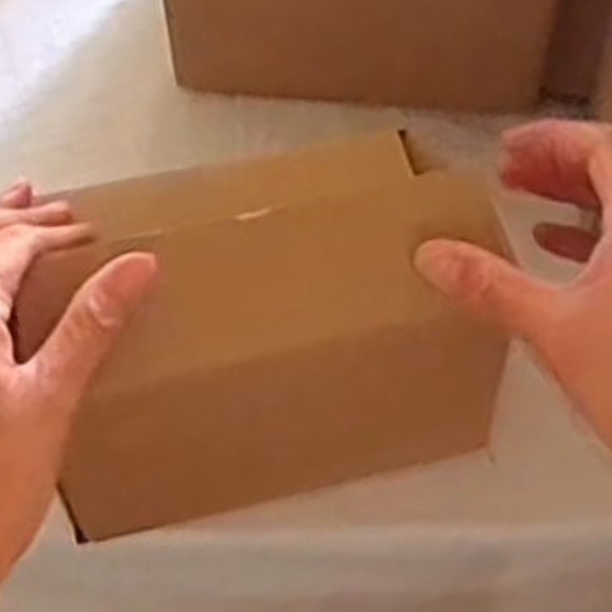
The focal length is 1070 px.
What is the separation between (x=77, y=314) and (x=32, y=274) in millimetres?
29

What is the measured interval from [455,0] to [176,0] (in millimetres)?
161

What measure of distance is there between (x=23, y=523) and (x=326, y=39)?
0.359m

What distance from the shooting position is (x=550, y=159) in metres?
0.442

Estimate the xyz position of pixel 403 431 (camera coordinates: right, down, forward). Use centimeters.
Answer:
(4.9, 6.1, 53.7)

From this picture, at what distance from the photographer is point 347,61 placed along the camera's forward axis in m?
0.633

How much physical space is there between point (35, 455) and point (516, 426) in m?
0.248

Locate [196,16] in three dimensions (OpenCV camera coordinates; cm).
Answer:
(-6.5, -16.9, 61.3)

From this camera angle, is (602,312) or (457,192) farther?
(457,192)

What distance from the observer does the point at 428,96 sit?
0.643m

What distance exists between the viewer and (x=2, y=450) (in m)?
0.363

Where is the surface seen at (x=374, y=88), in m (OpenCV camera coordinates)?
(0.042, -0.134, 0.647)

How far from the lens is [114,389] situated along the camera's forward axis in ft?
1.469

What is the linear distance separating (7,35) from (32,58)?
0.033 m

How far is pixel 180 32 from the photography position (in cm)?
62.8

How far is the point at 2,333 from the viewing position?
0.369 m

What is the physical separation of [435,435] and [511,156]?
15.6 cm

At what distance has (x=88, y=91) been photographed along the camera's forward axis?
67.6 cm

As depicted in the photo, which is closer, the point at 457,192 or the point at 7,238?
the point at 7,238

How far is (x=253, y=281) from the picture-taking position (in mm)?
432
